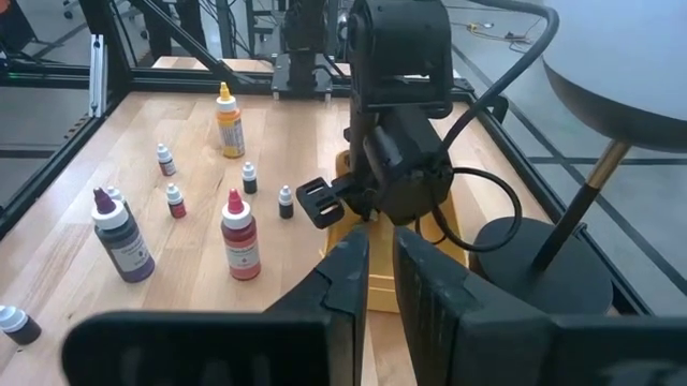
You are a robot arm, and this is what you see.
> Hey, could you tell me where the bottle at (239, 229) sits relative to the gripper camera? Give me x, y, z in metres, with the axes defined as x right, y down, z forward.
(-0.099, 0.038, 0.336)
